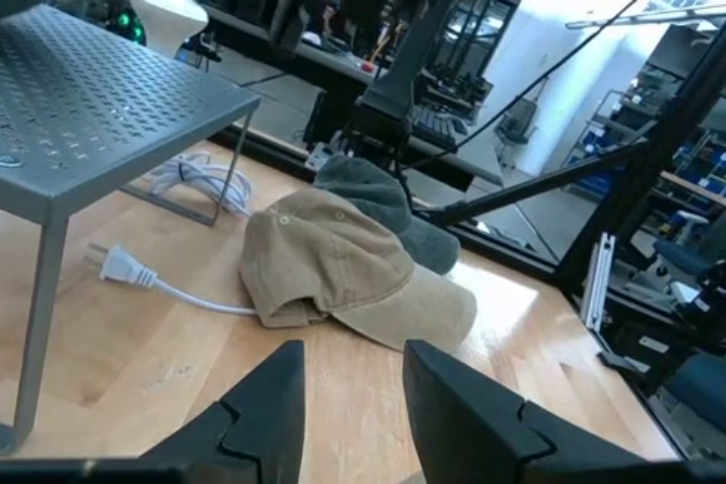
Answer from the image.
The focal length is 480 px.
[request] Does the TCP fall short of the tan hat at (328, 265) after 0.1 meters along its heading? Answer yes or no.
[reply] yes
